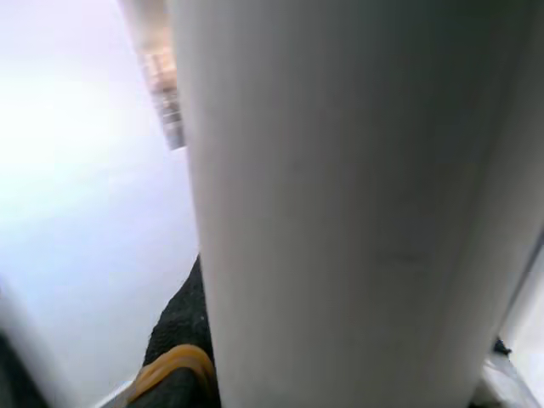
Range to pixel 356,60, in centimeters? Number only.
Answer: 4.7
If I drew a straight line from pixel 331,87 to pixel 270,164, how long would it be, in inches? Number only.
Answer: 0.6
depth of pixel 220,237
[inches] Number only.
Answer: 2.5
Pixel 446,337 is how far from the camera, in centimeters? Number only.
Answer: 6.2
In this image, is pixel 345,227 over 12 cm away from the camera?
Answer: no
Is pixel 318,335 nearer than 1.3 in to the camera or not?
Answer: no
